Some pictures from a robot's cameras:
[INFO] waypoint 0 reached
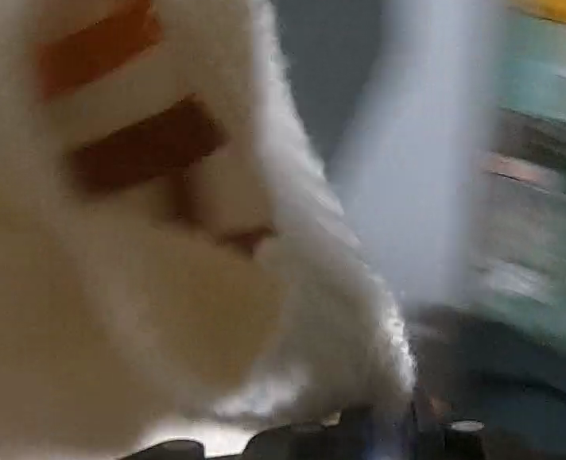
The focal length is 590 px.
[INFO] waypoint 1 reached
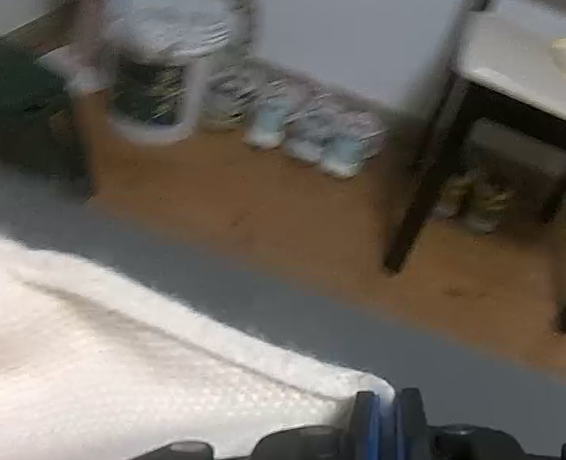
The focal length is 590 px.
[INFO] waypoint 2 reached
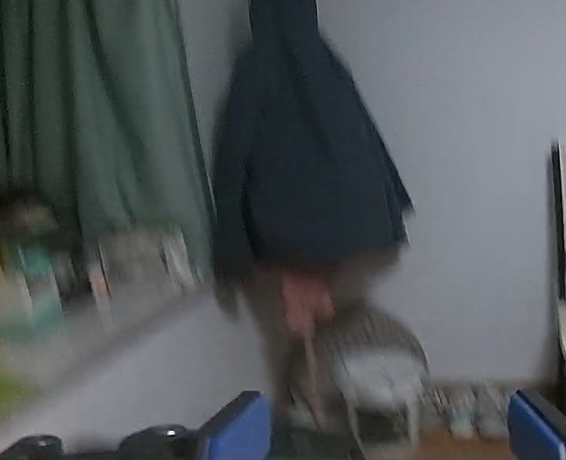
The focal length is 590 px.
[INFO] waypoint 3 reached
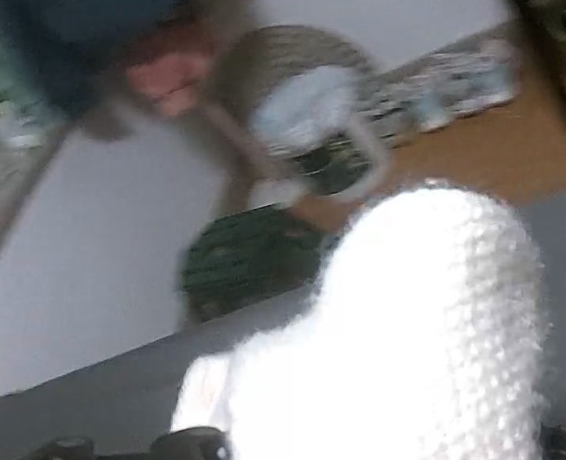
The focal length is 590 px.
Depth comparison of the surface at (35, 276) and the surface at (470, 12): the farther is the surface at (470, 12).
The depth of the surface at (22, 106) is 51 inches.
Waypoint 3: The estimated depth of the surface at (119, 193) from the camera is 57 inches.
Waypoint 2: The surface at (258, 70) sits 62 inches from the camera.
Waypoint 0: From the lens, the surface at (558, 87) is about 39 inches away.
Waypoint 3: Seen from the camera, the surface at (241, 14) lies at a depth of 61 inches.
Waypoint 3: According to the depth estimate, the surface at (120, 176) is 58 inches from the camera.
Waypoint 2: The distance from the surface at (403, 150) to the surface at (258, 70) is 22 inches.
